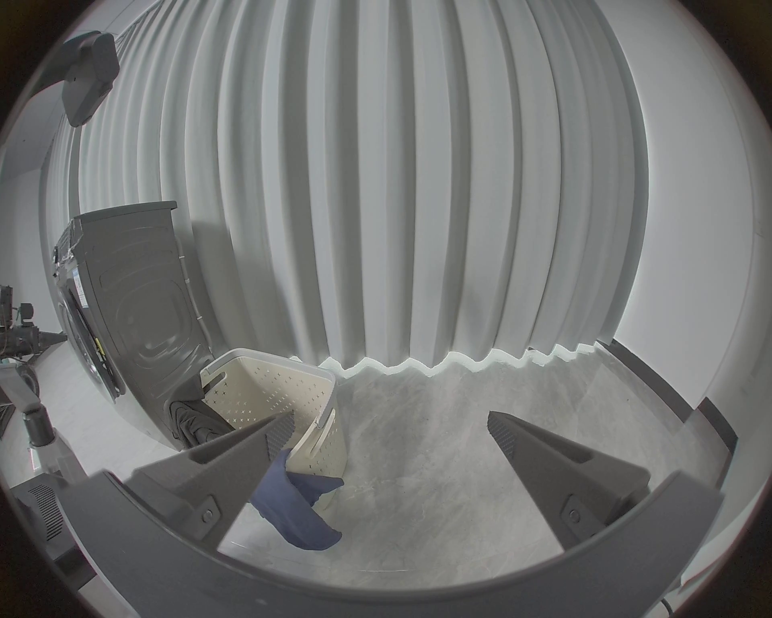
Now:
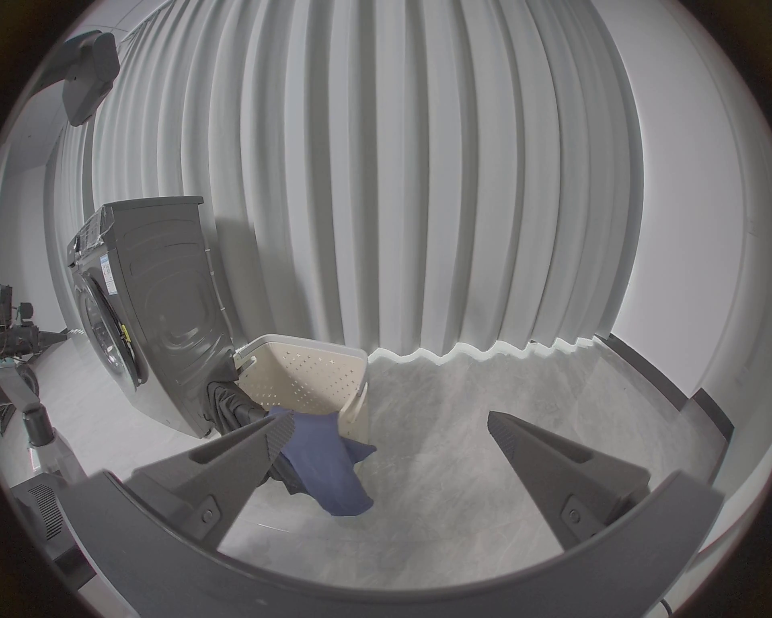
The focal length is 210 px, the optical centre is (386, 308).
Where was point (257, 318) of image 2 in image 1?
[238, 324]
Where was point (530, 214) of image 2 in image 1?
[529, 212]
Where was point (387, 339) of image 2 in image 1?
[373, 349]
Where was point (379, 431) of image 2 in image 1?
[359, 451]
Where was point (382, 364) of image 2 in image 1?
[368, 375]
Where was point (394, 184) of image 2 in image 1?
[375, 180]
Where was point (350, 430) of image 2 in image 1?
[311, 464]
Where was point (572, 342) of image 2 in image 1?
[572, 349]
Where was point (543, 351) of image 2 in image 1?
[541, 359]
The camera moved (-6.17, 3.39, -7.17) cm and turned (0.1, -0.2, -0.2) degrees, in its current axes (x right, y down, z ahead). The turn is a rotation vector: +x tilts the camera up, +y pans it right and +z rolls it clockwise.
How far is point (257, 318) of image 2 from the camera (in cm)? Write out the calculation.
Match in image 1: (238, 324)
Lens distortion: too large to triangulate
Estimated depth ≈ 98.4 cm
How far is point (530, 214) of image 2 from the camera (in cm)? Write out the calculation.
Match in image 1: (529, 212)
Lens distortion: too large to triangulate
Estimated depth ≈ 77.9 cm
